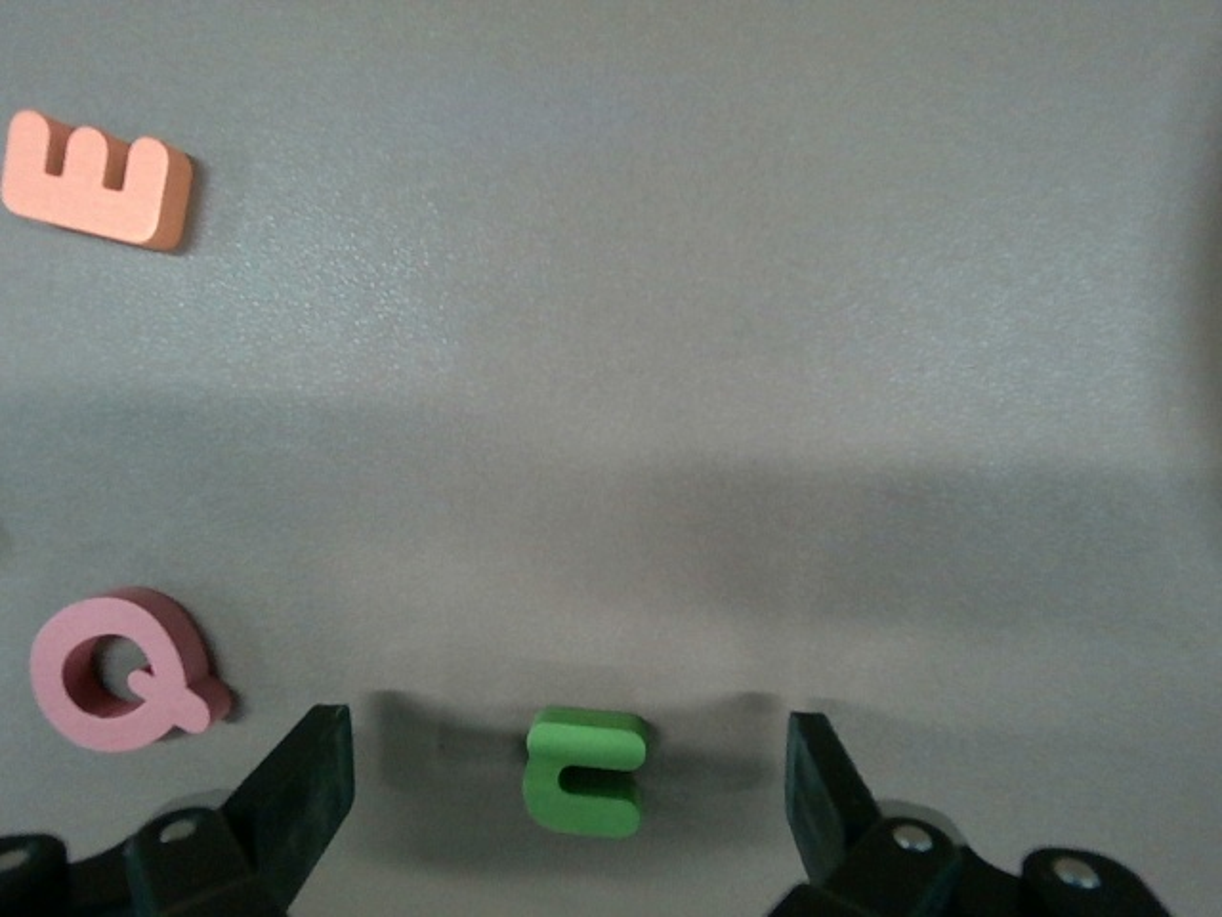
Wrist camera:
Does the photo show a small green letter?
yes
